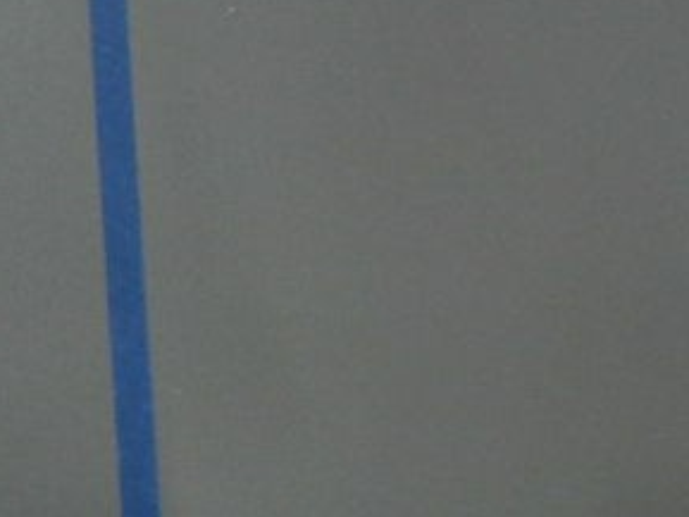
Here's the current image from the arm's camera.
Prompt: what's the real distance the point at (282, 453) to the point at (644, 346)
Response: Around 95 millimetres.

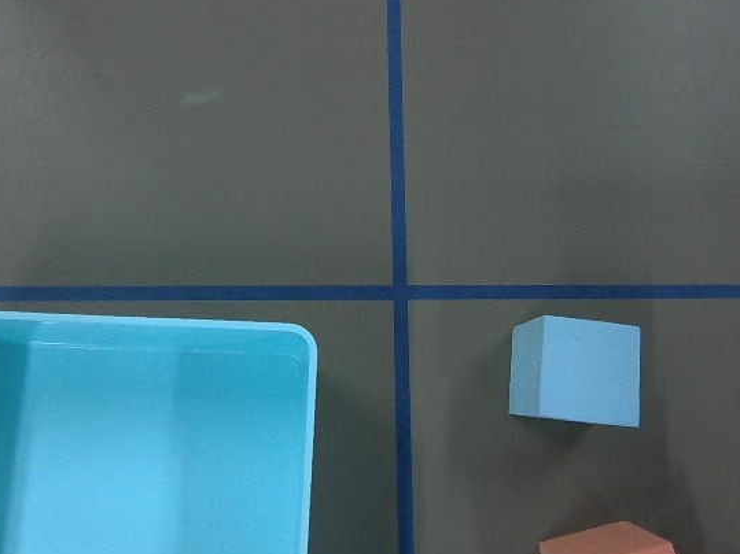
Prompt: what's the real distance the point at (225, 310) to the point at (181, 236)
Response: Around 60 millimetres.

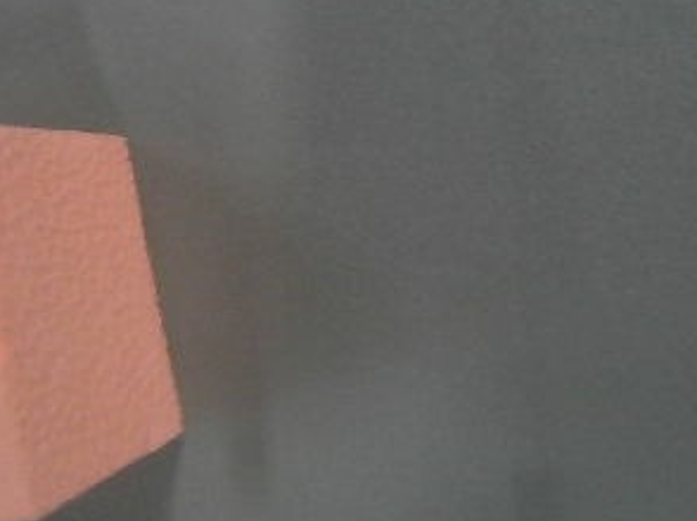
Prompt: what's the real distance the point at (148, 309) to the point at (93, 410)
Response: Around 33 millimetres.

